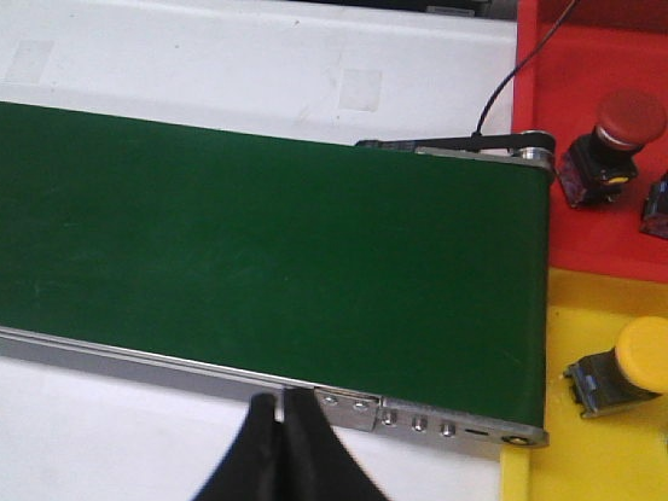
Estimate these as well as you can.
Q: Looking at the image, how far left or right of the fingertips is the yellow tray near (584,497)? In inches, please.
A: right 6.5 inches
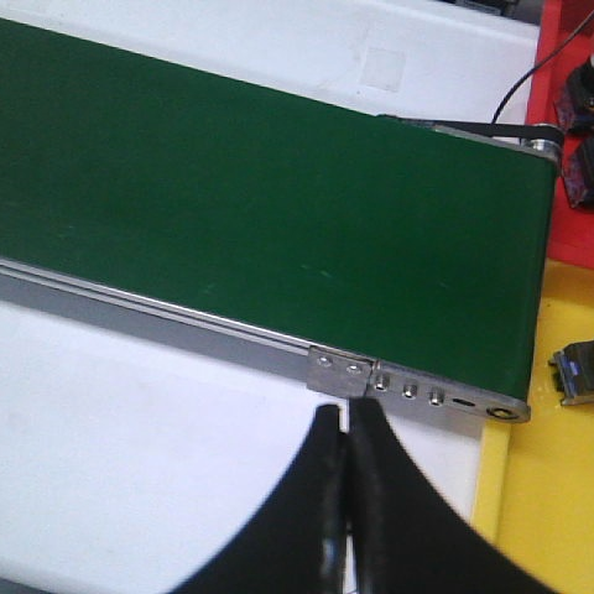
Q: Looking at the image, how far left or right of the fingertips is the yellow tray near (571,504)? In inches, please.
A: right 4.9 inches
